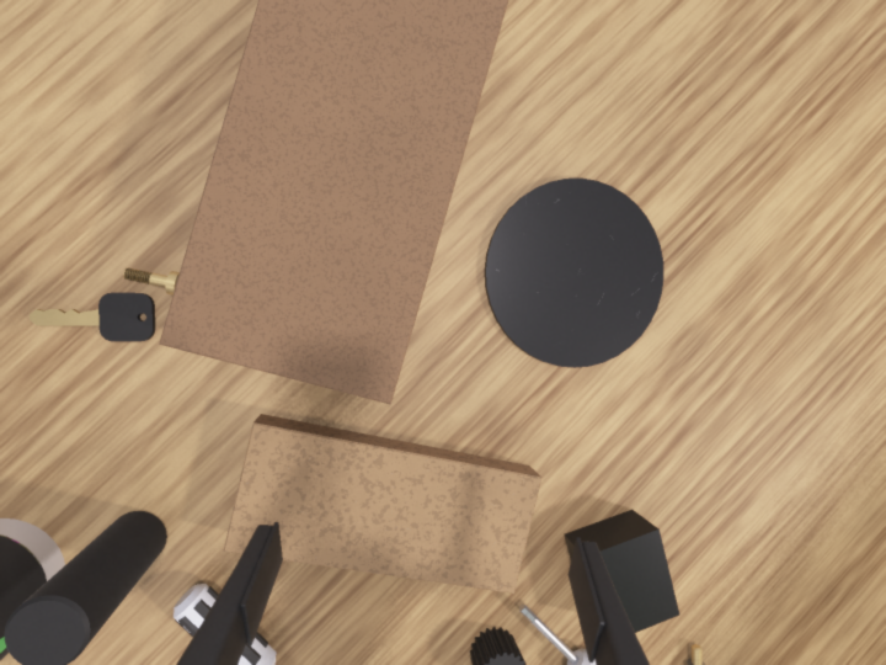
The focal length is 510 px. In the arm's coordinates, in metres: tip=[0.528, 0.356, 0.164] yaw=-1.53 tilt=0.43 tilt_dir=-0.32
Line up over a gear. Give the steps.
Gear: at (496, 649)
Where the gripper would land: (391, 427)
Error right in the picture ~ 0.060 m
Error up in the picture ~ -0.114 m
Picture right, in the arm's axes = (cos(yaw), sin(yaw)) = (cos(-1.53), sin(-1.53)) = (0.041, -0.999)
Picture up, in the arm's axes = (-sin(yaw), cos(yaw)) = (0.999, 0.041)
Move = error right * picture right + error up * picture up = 0.060 * (0.041, -0.999) + (-0.114) * (0.999, 0.041) = (-0.111, -0.065) m
Target = tip + move = (0.528, 0.356) + (-0.111, -0.065) = (0.417, 0.291) m
Length of the move = sqrt((-0.111)**2 + (-0.065)**2) = 0.129 m
Lined up before moving (within 0.02 m)? 0.129 >= 0.02, so no
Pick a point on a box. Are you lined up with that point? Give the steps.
Box: at (384, 505)
Where the gripper would land: (391, 427)
Error right in the picture ~ -0.003 m
Error up in the picture ~ -0.034 m
Picture right, in the arm's axes = (cos(yaw), sin(yaw)) = (cos(-1.53), sin(-1.53)) = (0.041, -0.999)
Picture up, in the arm's axes = (-sin(yaw), cos(yaw)) = (0.999, 0.041)
Move = error right * picture right + error up * picture up = -0.003 * (0.041, -0.999) + (-0.034) * (0.999, 0.041) = (-0.034, 0.002) m
Target = tip + move = (0.528, 0.356) + (-0.034, 0.002) = (0.494, 0.358) m
Length of the move = sqrt((-0.034)**2 + 0.002**2) = 0.034 m
Lined up (within 0.02 m)? 0.034 >= 0.02, so no
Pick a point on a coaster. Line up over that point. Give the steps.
Coaster: at (574, 272)
Where the gripper would land: (391, 427)
Error right in the picture ~ 0.095 m
Error up in the picture ~ 0.089 m
Picture right, in the arm's axes = (cos(yaw), sin(yaw)) = (cos(-1.53), sin(-1.53)) = (0.041, -0.999)
Picture up, in the arm's axes = (-sin(yaw), cos(yaw)) = (0.999, 0.041)
Move = error right * picture right + error up * picture up = 0.095 * (0.041, -0.999) + 0.089 * (0.999, 0.041) = (0.093, -0.091) m
Target = tip + move = (0.528, 0.356) + (0.093, -0.091) = (0.621, 0.265) m
Length of the move = sqrt(0.093**2 + (-0.091)**2) = 0.130 m
Lined up before moving (within 0.02 m)? 0.130 >= 0.02, so no
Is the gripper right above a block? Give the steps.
Block: at (634, 565)
Where the gripper would land: (391, 427)
Error right in the picture ~ 0.130 m
Error up in the picture ~ -0.065 m
Picture right, in the arm's axes = (cos(yaw), sin(yaw)) = (cos(-1.53), sin(-1.53)) = (0.041, -0.999)
Picture up, in the arm's axes = (-sin(yaw), cos(yaw)) = (0.999, 0.041)
Move = error right * picture right + error up * picture up = 0.130 * (0.041, -0.999) + (-0.065) * (0.999, 0.041) = (-0.060, -0.133) m
Target = tip + move = (0.528, 0.356) + (-0.060, -0.133) = (0.468, 0.223) m
Length of the move = sqrt((-0.060)**2 + (-0.133)**2) = 0.146 m
Lined up (within 0.02 m)? 0.146 >= 0.02, so no
